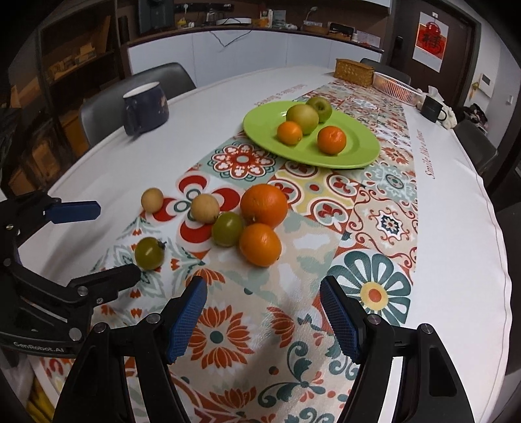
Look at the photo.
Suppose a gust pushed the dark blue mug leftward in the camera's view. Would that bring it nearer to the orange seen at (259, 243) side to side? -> No
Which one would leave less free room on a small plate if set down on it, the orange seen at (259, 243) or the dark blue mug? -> The dark blue mug
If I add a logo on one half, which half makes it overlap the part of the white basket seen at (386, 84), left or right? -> Right
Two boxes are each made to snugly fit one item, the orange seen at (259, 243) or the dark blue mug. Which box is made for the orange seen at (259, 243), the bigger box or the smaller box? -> The smaller box
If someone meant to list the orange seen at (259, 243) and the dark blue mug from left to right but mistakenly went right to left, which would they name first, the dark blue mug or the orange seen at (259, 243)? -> The orange
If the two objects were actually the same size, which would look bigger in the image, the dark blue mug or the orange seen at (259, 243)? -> The orange
